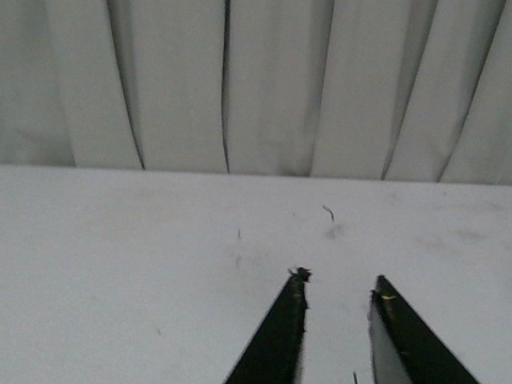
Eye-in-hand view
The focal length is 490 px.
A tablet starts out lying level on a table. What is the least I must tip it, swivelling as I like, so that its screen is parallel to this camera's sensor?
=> 56°.
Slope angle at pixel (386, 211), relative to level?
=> 0°.
